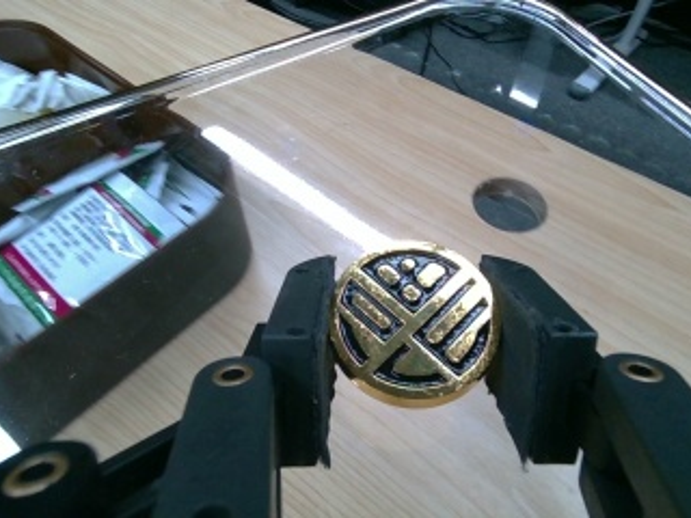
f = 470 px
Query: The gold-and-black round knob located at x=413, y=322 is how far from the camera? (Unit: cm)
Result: 8.7 cm
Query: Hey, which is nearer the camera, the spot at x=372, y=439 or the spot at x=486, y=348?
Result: the spot at x=486, y=348
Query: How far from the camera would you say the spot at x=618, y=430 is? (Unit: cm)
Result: 5.9 cm
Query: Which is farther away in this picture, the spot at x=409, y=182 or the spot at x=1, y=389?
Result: the spot at x=409, y=182
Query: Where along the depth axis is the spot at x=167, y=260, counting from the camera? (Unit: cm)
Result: 21.4 cm
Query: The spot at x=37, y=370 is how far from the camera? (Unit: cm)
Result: 19.2 cm
